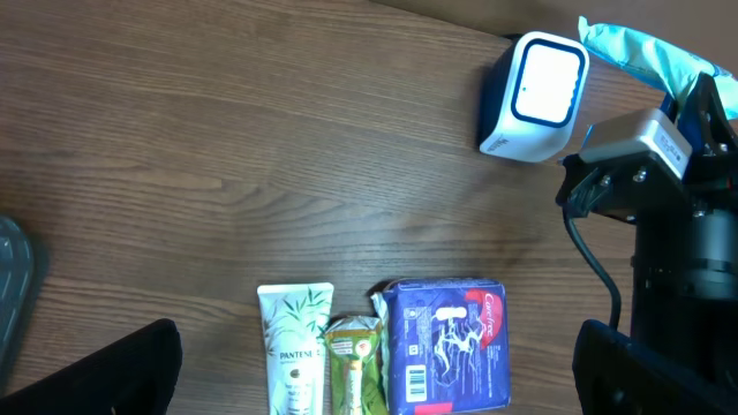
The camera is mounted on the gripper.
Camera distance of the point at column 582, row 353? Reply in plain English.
The distance from the camera to the point at column 582, row 353 is 3.4in.

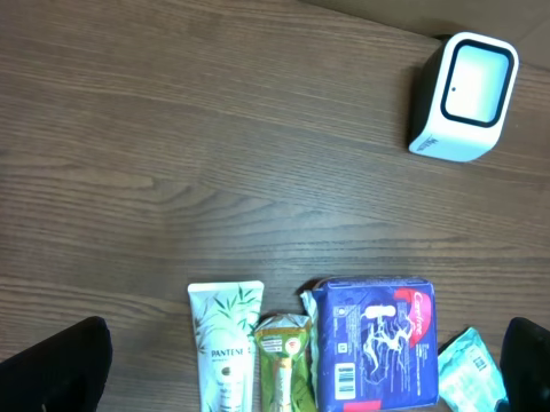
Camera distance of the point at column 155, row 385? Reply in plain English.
The distance from the camera to the point at column 155, row 385 is 14.9in.

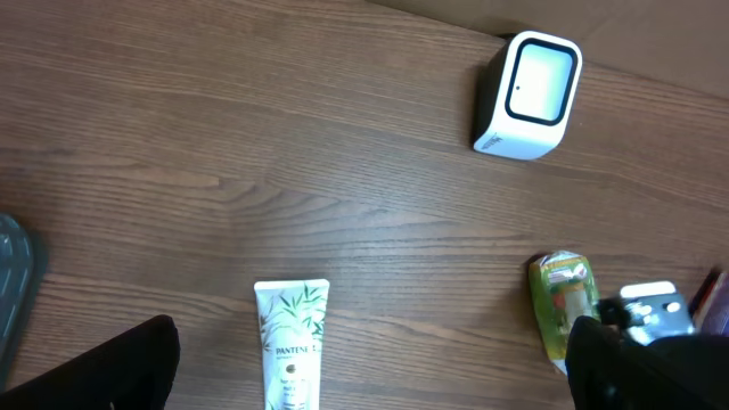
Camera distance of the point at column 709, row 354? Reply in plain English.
The distance from the camera to the point at column 709, row 354 is 9.1in.

